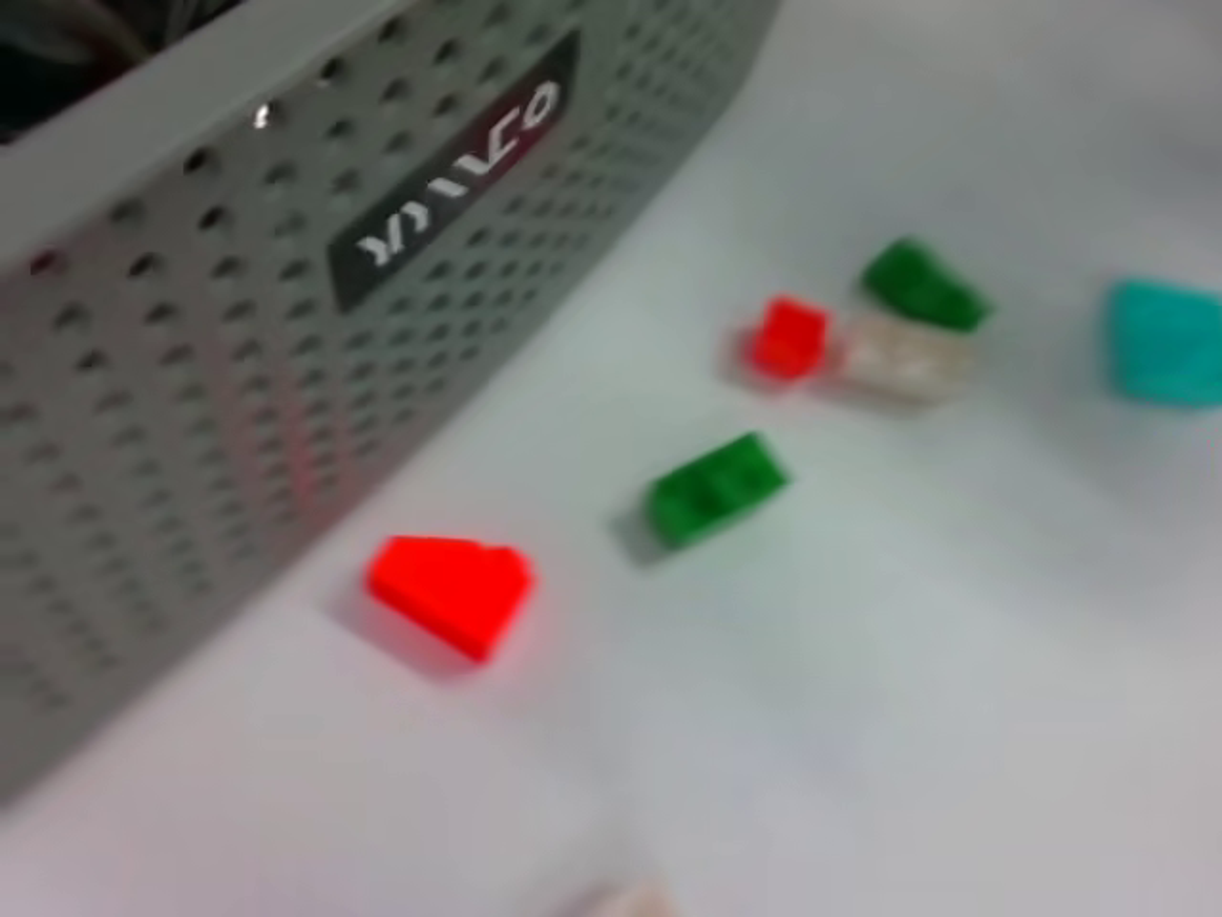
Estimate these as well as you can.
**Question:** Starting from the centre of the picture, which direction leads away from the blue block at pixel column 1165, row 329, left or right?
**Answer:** left

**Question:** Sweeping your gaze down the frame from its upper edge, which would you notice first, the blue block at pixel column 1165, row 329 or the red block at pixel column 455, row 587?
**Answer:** the blue block

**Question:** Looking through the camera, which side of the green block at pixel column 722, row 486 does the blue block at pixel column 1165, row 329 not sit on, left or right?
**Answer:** left

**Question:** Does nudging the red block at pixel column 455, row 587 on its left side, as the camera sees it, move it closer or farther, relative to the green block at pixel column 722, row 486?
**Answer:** closer

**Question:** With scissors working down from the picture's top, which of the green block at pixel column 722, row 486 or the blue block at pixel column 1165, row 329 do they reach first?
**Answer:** the blue block

